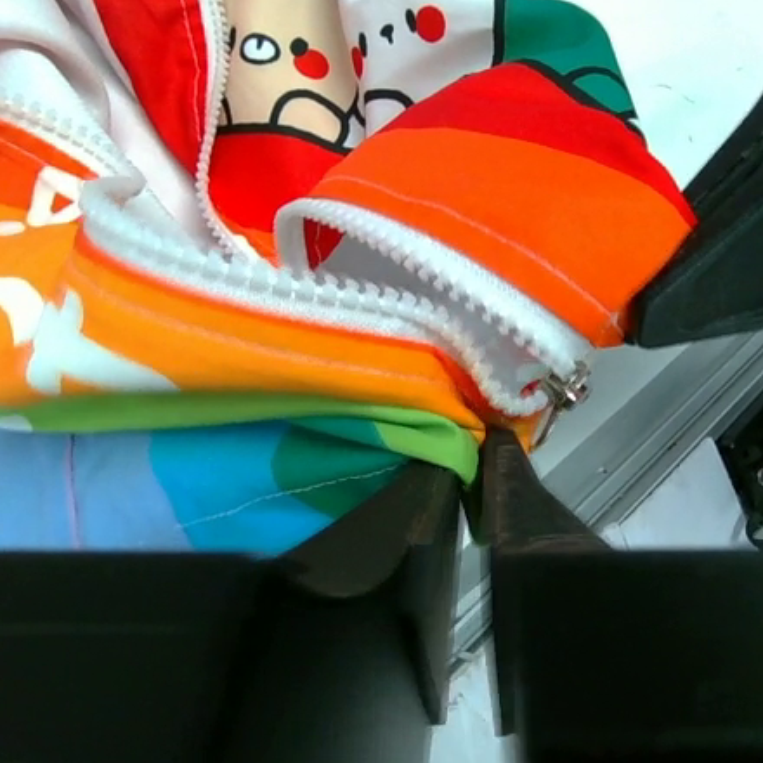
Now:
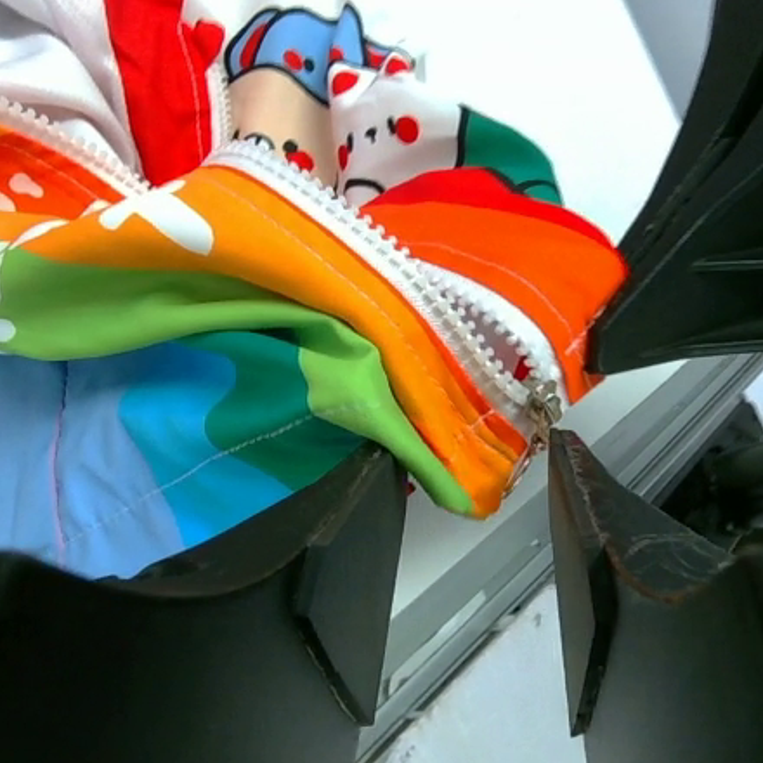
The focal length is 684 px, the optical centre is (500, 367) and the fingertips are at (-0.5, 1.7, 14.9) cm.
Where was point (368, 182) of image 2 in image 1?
[390, 94]
